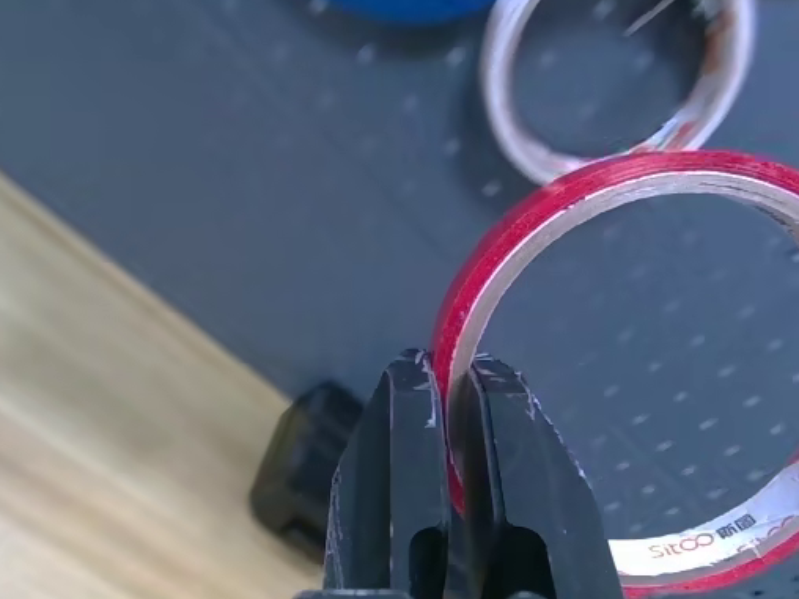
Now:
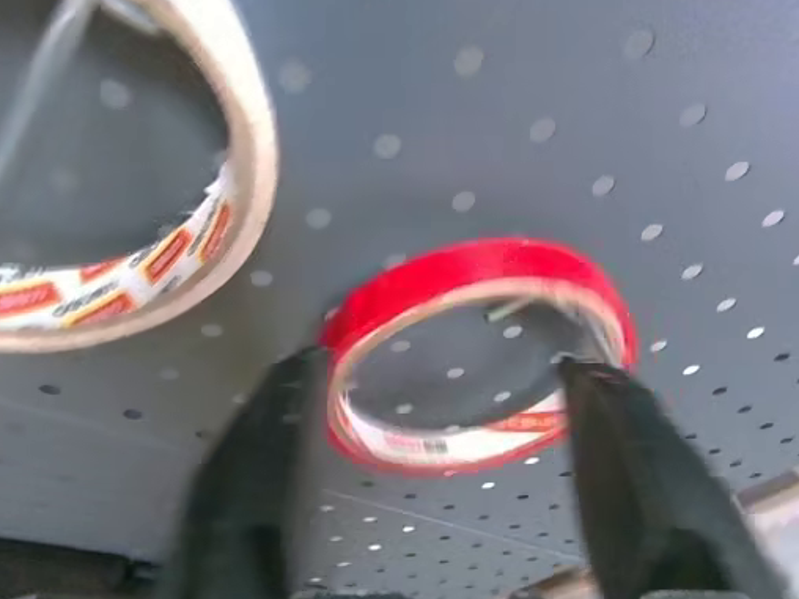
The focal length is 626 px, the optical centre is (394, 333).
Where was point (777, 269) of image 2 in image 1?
out of view
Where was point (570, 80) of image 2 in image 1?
out of view
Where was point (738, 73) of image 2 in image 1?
out of view
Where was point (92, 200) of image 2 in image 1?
[597, 105]
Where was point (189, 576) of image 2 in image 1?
on the gripper
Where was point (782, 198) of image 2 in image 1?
out of view
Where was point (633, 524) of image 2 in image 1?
on the gripper
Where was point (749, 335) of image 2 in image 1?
out of view
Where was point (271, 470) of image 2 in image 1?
on the gripper
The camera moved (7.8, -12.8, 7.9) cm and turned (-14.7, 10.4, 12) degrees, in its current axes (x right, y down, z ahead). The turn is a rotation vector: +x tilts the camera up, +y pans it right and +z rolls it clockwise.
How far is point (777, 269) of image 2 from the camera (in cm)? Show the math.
In image 1: out of view, so can't triangulate
Depth ≈ 19.7 cm
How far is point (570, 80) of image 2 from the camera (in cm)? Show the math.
In image 1: out of view, so can't triangulate
Depth ≈ 14.0 cm
